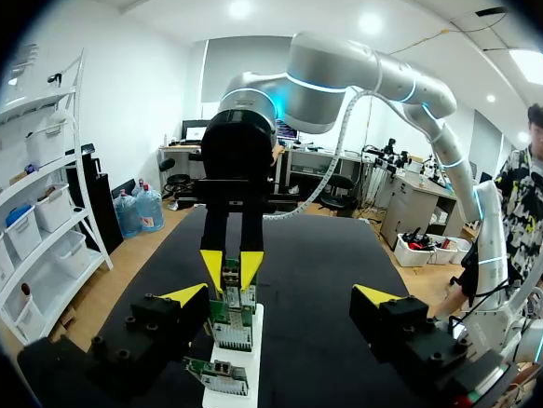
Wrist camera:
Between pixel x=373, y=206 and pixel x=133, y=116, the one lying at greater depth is pixel x=373, y=206.
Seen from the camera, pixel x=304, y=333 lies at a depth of 0.30 m.
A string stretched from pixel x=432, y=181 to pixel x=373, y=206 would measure 1.03 m.
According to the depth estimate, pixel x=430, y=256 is 1.47 m from the camera.
